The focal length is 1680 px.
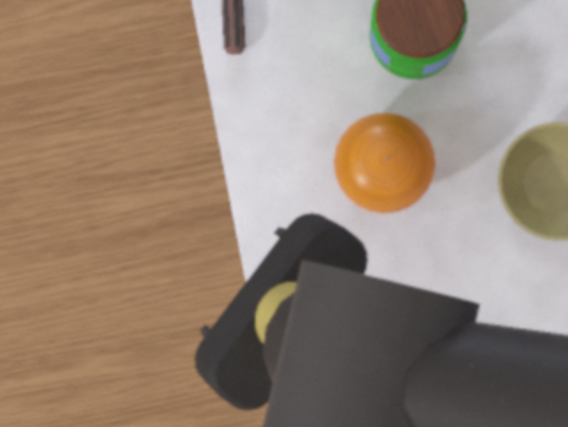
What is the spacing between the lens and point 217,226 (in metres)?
2.155

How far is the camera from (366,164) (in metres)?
1.310

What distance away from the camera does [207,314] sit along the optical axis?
2.150 metres

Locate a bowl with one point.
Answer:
(558, 180)

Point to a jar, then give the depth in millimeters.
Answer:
(417, 23), 1266 millimeters

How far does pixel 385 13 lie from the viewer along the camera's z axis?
1.267 meters
